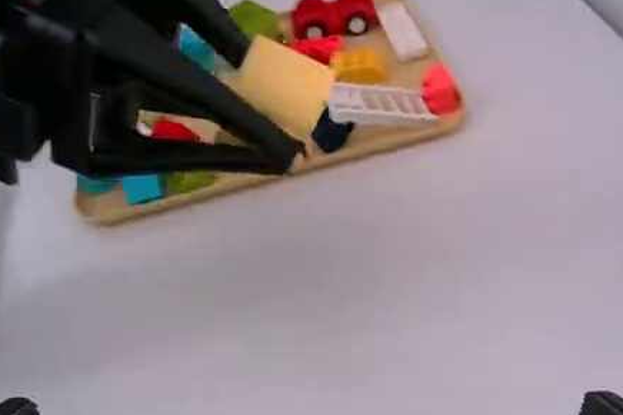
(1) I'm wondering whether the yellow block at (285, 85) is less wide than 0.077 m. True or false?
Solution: true
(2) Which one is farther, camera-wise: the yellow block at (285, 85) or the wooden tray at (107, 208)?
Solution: wooden tray
